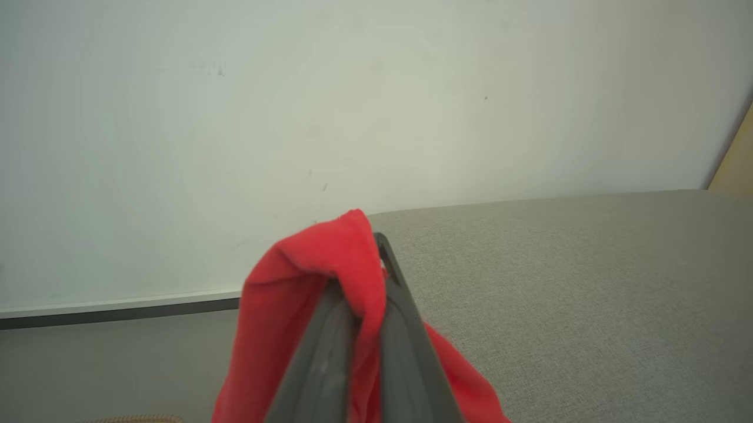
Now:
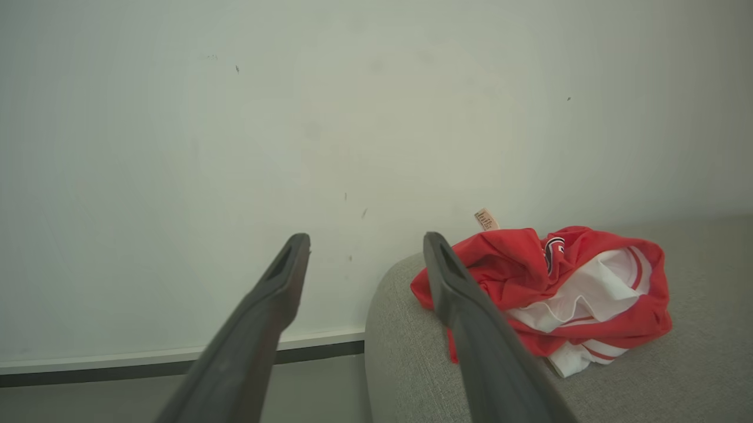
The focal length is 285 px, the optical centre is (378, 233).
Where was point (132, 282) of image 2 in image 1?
[155, 240]
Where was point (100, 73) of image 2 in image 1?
[129, 80]
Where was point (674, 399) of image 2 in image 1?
[484, 298]
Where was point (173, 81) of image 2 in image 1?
[185, 87]
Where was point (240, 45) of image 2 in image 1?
[235, 60]
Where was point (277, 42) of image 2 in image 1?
[264, 58]
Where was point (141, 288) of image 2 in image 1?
[162, 245]
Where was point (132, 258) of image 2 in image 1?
[155, 221]
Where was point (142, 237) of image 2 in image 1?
[162, 205]
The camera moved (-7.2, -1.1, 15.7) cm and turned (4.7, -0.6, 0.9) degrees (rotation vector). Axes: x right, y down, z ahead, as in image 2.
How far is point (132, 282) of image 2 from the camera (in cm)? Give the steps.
In image 1: (155, 240)
Lens distortion: too large to triangulate
Depth by eye ~ 50.4 cm
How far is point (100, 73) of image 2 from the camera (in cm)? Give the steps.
In image 1: (129, 80)
Lens distortion: too large to triangulate
Depth by eye ~ 37.6 cm
